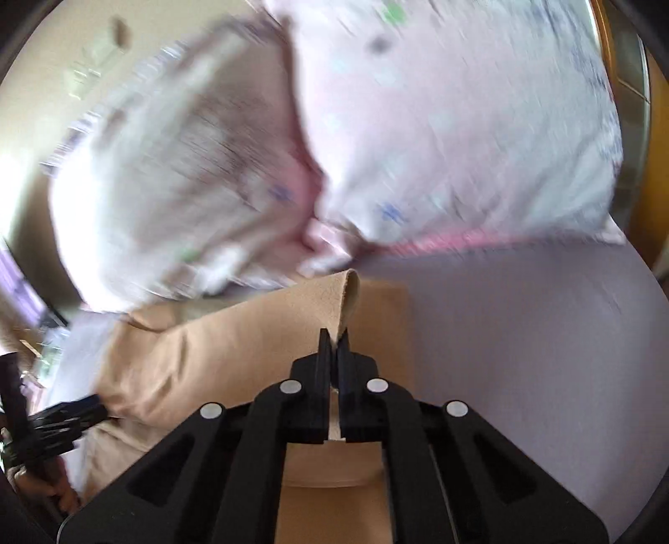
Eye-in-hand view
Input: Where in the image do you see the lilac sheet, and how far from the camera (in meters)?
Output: column 522, row 334, 0.176 m
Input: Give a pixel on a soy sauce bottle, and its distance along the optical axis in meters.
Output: The camera can't see the soy sauce bottle from here.
